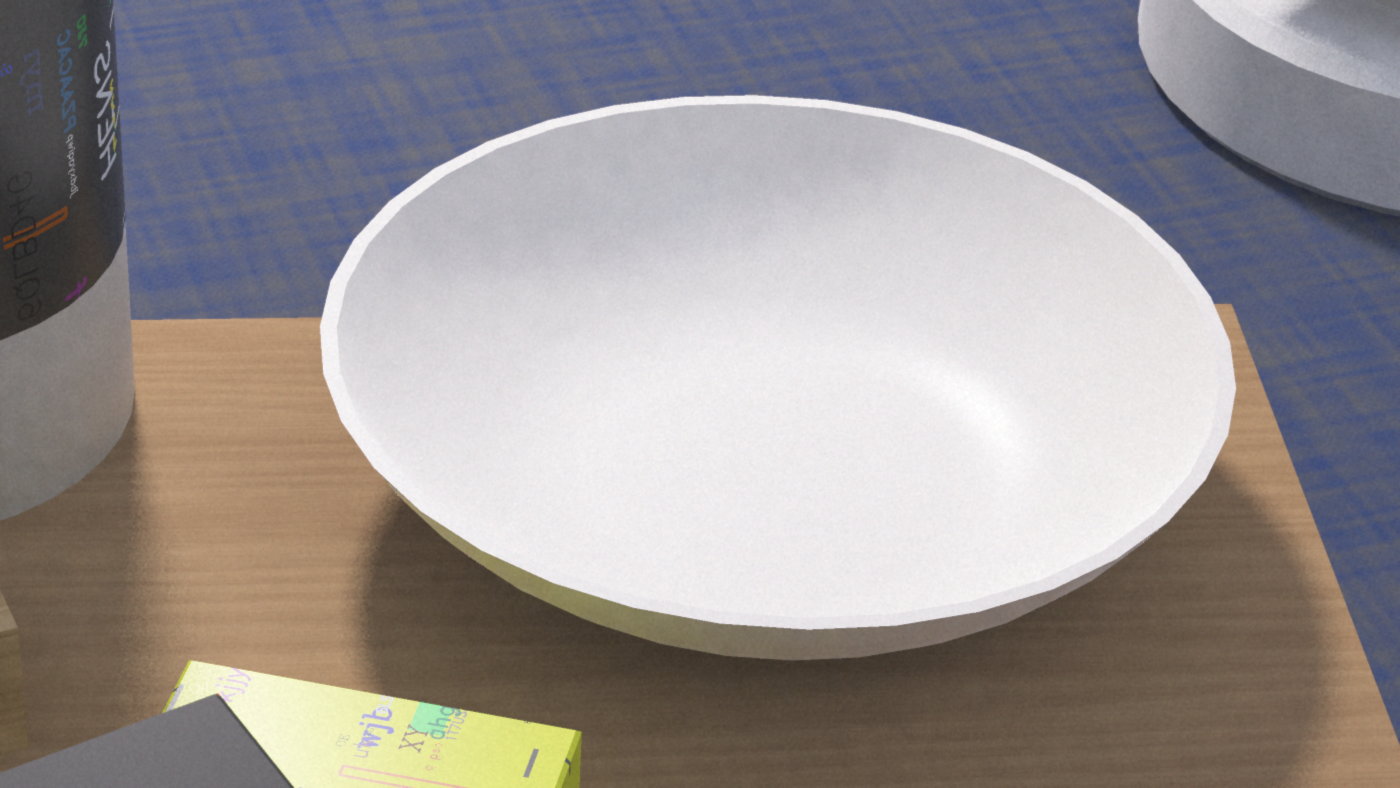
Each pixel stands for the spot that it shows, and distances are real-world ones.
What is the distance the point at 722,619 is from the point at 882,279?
144 millimetres

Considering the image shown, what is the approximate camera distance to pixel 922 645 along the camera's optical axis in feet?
1.960

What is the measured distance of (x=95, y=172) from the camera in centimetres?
63.1

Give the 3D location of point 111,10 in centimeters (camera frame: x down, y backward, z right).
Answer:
(-6.9, -62.9, -10.6)

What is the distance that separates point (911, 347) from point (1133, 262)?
49 millimetres

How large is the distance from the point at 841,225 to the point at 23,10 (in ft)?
0.610

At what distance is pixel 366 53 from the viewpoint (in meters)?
0.790

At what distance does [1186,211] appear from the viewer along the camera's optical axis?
29.68 inches

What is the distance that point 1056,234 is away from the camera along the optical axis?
69.1 cm

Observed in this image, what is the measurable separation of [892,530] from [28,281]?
165 mm

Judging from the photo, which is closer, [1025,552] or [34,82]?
[34,82]

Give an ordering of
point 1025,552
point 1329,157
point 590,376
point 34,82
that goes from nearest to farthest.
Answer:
point 34,82 → point 1025,552 → point 590,376 → point 1329,157

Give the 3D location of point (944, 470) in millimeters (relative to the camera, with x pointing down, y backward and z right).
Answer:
(15, -668, 47)

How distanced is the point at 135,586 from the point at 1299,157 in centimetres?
27.5

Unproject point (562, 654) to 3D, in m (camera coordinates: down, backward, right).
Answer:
(0.047, -0.625, -0.025)

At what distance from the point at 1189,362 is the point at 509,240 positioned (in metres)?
0.136

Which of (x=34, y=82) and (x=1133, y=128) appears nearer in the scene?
(x=34, y=82)

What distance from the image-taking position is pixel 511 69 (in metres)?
0.788

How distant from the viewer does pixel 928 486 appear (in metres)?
0.664

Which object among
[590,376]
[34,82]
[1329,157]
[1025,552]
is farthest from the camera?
[1329,157]

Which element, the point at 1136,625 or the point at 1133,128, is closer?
the point at 1136,625

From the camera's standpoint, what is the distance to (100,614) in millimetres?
628

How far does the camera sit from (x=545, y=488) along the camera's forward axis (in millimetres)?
657
